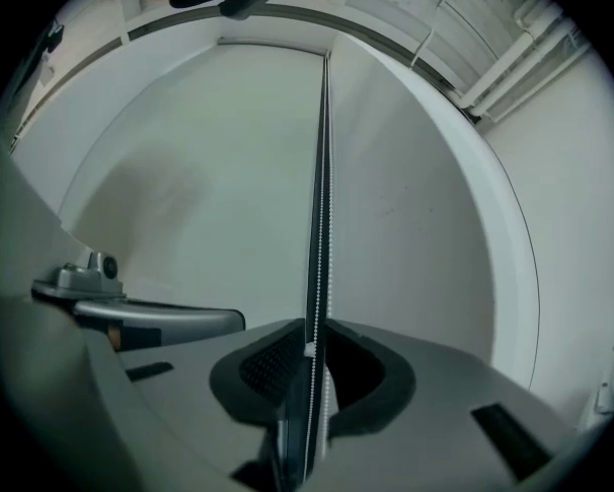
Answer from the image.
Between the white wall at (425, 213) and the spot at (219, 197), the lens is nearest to the white wall at (425, 213).
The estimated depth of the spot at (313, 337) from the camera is 21.9 centimetres.
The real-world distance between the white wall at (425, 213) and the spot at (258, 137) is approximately 35.1 centimetres.
